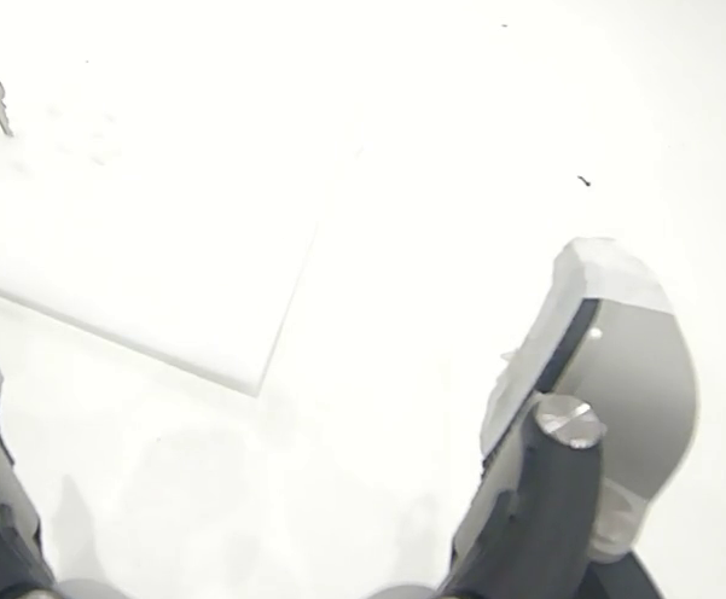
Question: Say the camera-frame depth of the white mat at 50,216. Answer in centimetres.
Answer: 23.3

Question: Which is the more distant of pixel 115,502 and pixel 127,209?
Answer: pixel 127,209

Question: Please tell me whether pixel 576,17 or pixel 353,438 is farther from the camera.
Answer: pixel 576,17

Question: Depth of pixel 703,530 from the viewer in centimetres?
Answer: 24.7

